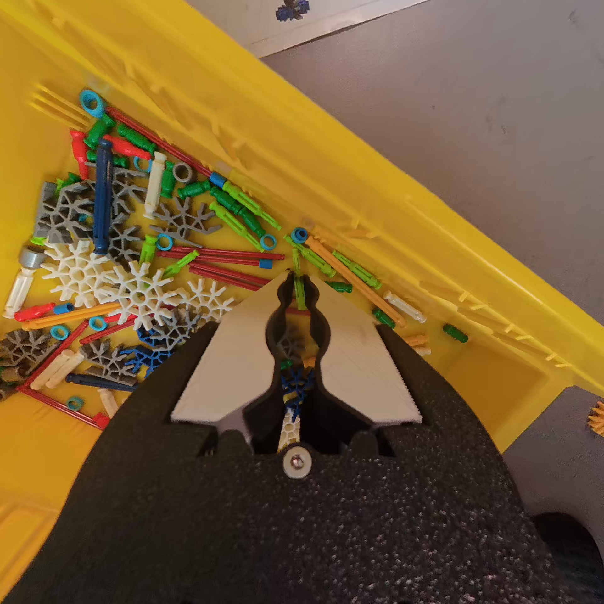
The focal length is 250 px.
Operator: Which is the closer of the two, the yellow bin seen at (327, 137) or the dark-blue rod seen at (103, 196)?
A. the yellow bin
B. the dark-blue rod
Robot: A.
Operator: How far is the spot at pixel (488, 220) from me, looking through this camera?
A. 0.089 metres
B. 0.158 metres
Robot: B.
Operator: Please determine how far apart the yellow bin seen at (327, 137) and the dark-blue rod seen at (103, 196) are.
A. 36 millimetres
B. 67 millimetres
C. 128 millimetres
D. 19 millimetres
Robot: C.
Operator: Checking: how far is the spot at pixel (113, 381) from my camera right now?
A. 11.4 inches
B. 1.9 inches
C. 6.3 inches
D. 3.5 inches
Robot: C.
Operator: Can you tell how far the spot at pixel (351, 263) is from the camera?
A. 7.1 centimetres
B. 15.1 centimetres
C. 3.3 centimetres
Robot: B.
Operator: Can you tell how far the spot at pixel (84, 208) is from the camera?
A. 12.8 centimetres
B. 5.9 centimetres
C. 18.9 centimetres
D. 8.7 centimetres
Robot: A.
